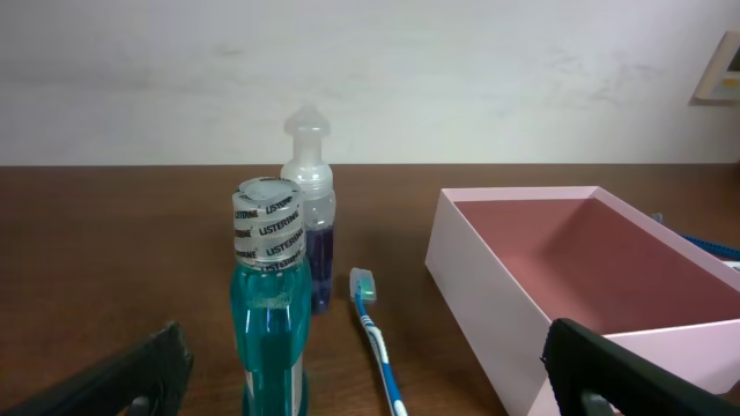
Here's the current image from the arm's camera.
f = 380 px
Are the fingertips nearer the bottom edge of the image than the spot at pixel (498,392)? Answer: No
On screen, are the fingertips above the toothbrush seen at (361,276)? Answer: No
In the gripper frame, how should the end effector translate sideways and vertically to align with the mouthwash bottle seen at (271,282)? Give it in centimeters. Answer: Left: 4.4 cm / down: 3.0 cm
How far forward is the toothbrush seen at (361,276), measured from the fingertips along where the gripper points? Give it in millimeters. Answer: 229 mm
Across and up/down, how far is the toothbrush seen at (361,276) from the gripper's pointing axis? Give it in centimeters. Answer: Left: 1.0 cm / down: 14.9 cm
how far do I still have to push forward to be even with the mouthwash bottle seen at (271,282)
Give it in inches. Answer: 2.5 in
